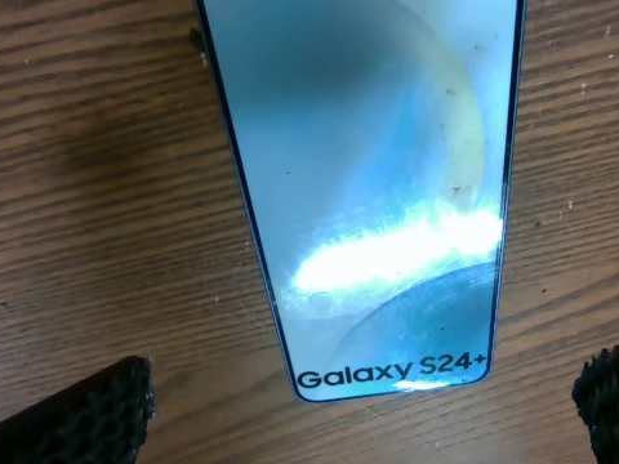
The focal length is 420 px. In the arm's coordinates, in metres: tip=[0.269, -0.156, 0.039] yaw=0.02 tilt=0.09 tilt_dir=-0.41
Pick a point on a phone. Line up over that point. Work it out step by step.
Phone: pixel (373, 193)
Where the gripper would land: (341, 278)
Gap right in the image ≈ 0.010 m
Gap up in the image ≈ 0.028 m
Image right, in the arm's axes = (cos(yaw), sin(yaw)) = (cos(0.02), sin(0.02)) = (1.000, 0.020)
Image up, in the arm's axes = (-sin(yaw), cos(yaw)) = (-0.020, 1.000)
Move = gap right × image right + gap up × image up = 0.010 × (1.000, 0.020) + 0.028 × (-0.020, 1.000) = (0.009, 0.028) m
Target = tip + move = (0.269, -0.156) + (0.009, 0.028) = (0.278, -0.128) m
Distance to move = √(0.009² + 0.028²) = 0.029 m
Lined up before moving (within 0.02 m)? 0.029 ≥ 0.02, so no
